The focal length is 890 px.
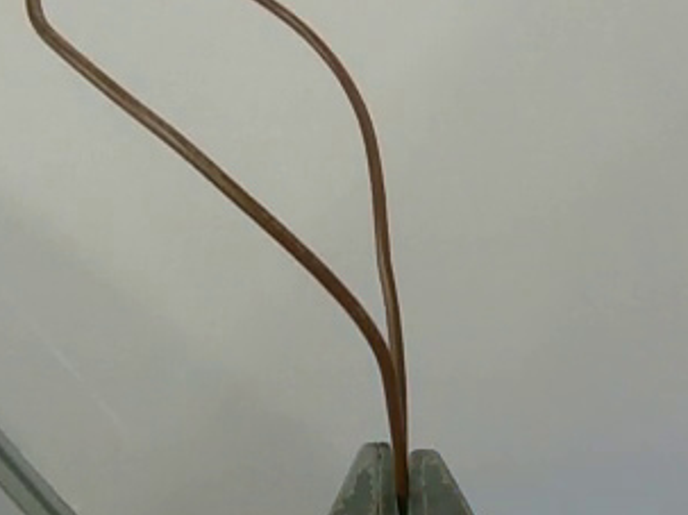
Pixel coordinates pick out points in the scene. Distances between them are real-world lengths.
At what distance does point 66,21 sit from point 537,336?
0.27 metres

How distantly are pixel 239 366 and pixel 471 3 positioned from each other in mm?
304

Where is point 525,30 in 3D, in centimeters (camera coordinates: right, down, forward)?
(6.5, -8.0, 32.2)

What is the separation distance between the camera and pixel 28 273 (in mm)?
628

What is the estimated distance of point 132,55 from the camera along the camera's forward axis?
0.44m

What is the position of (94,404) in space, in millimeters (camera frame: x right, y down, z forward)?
(-198, 119, 717)

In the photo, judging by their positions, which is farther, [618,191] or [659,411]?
[659,411]

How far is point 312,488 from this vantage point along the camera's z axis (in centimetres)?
61.9

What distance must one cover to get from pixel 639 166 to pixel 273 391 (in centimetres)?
30.1

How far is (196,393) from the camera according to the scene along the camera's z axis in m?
0.61

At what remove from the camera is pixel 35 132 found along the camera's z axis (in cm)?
51.6

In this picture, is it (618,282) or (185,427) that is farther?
(185,427)

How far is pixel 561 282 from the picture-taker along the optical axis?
380 millimetres

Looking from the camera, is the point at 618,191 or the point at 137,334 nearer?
the point at 618,191

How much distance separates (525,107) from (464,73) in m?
0.03

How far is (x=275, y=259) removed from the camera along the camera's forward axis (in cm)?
47.4

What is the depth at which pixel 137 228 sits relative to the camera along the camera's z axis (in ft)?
1.71
